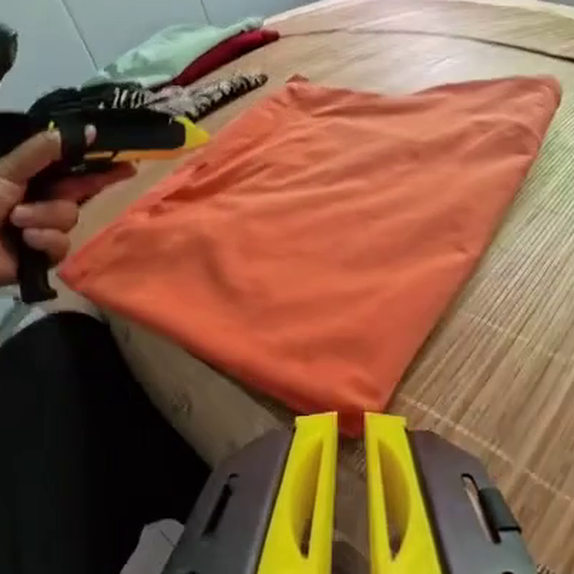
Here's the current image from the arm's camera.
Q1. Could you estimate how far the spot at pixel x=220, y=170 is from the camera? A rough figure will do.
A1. around 14 inches

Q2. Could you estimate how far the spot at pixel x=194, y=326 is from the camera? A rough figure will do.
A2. around 9 inches

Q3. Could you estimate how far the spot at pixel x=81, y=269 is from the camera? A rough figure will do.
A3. around 12 inches

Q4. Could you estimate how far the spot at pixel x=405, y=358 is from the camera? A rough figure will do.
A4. around 7 inches

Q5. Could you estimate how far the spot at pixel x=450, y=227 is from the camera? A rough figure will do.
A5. around 9 inches

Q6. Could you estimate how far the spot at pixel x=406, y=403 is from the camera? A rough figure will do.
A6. around 7 inches

